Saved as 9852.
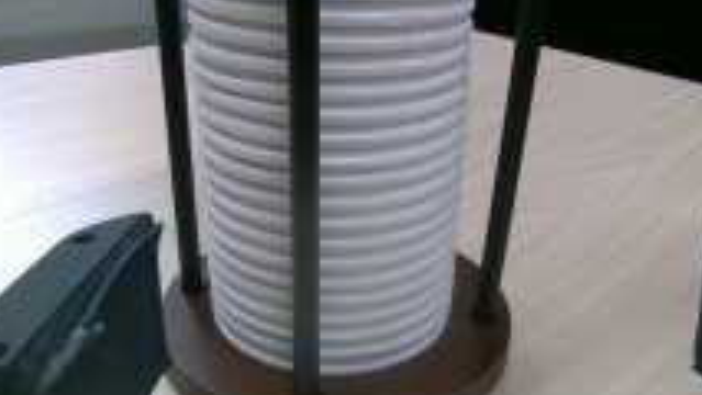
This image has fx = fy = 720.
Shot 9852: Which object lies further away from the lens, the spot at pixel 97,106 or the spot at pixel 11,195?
the spot at pixel 97,106
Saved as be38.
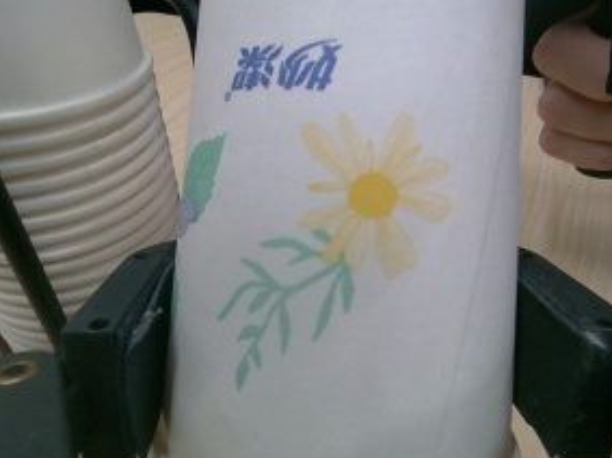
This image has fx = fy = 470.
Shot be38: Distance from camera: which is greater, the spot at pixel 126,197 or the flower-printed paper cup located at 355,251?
the spot at pixel 126,197
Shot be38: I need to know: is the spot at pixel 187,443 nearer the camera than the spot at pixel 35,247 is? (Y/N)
Y
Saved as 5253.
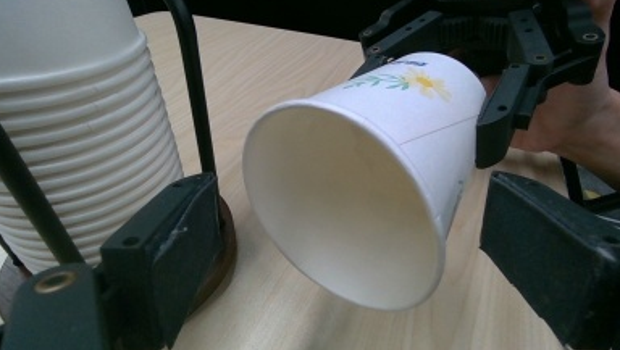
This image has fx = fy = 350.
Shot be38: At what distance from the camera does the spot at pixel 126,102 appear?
12.2 cm
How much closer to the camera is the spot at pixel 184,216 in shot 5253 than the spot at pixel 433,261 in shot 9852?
11.5 cm
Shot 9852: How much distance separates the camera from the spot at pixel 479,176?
35.0 cm
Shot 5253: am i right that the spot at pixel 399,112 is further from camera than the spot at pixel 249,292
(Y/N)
N
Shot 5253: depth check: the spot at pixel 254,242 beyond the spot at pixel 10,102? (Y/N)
Y
